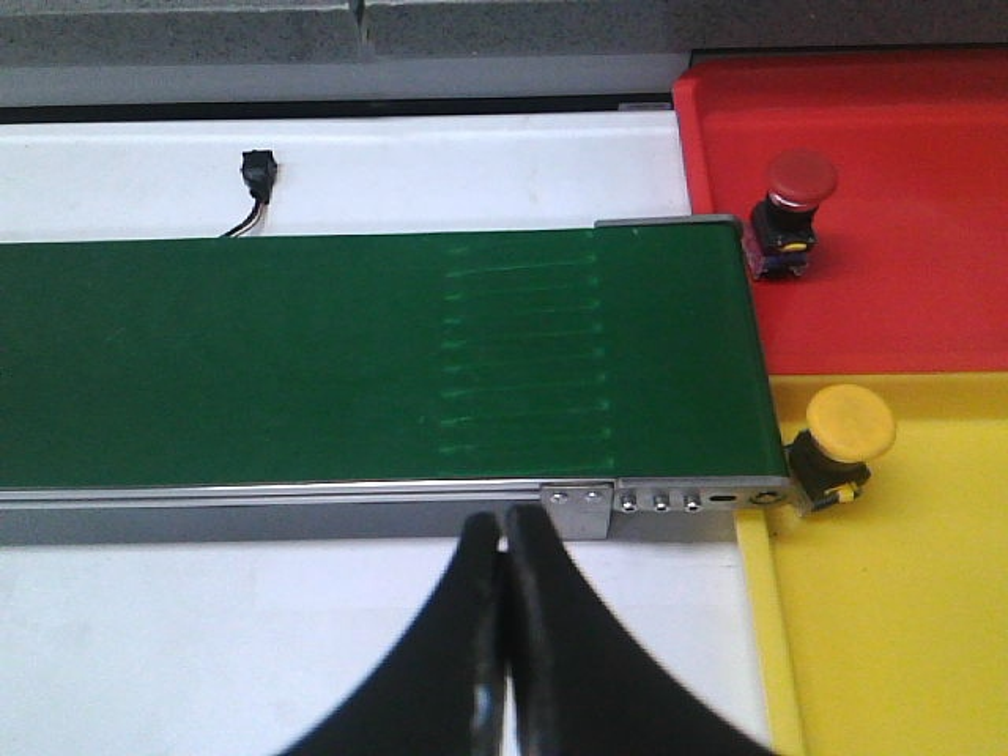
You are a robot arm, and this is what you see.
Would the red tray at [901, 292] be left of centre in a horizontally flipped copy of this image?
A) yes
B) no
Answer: A
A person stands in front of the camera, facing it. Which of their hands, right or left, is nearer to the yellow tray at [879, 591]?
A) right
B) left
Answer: B
